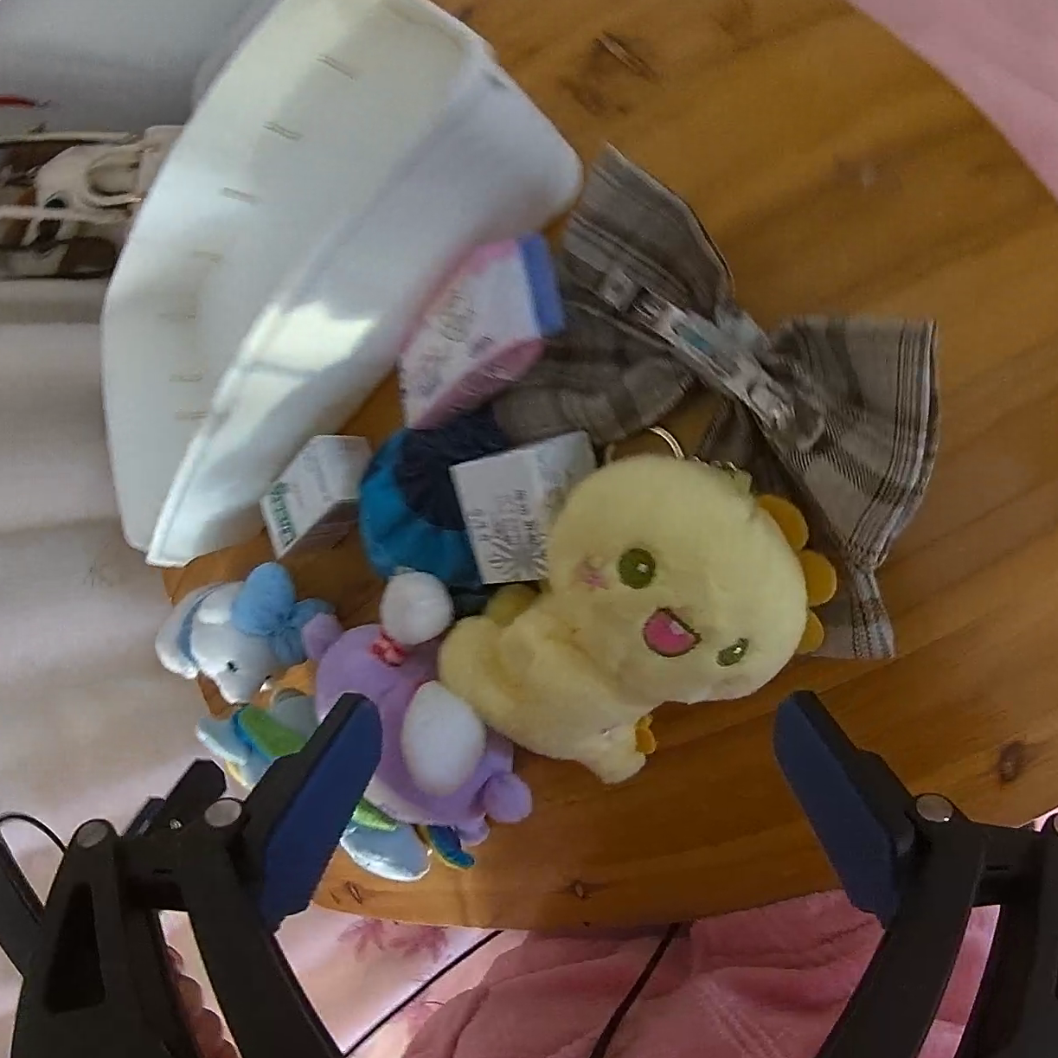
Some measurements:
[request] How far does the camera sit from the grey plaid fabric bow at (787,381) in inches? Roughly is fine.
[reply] 5 in
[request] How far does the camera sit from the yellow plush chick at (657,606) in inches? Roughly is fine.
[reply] 5 in
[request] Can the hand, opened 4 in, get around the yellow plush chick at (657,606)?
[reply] Yes
